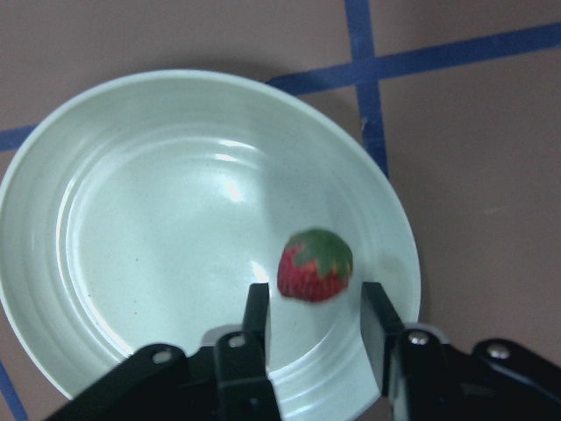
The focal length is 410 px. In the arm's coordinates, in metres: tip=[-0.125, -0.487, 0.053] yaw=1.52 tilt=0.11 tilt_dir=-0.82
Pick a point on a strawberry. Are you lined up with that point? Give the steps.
Strawberry: at (314, 272)
Going straight down, the gripper lands at: (318, 282)
Gap right in the image ≈ -0.001 m
Gap up in the image ≈ 0.004 m
Image right, in the arm's axes = (cos(yaw), sin(yaw)) = (cos(1.52), sin(1.52)) = (0.051, 0.999)
Image up, in the arm's axes = (-sin(yaw), cos(yaw)) = (-0.999, 0.051)
Move = gap right × image right + gap up × image up = -0.001 × (0.051, 0.999) + 0.004 × (-0.999, 0.051) = (-0.004, -0.001) m
Target = tip + move = (-0.125, -0.487) + (-0.004, -0.001) = (-0.129, -0.488) m
Length of the move = √((-0.004)² + (-0.001)²) = 0.004 m
Lined up (within 0.02 m)? 0.004 < 0.02, so yes
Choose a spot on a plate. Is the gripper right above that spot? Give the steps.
Plate: at (156, 196)
Going straight down, the gripper lands at: (318, 282)
Gap right in the image ≈ -0.080 m
Gap up in the image ≈ 0.032 m
Image right, in the arm's axes = (cos(yaw), sin(yaw)) = (cos(1.52), sin(1.52)) = (0.051, 0.999)
Image up, in the arm's axes = (-sin(yaw), cos(yaw)) = (-0.999, 0.051)
Move = gap right × image right + gap up × image up = -0.080 × (0.051, 0.999) + 0.032 × (-0.999, 0.051) = (-0.036, -0.078) m
Target = tip + move = (-0.125, -0.487) + (-0.036, -0.078) = (-0.161, -0.565) m
Length of the move = √((-0.036)² + (-0.078)²) = 0.086 m
Lined up (within 0.02 m)? 0.086 ≥ 0.02, so no
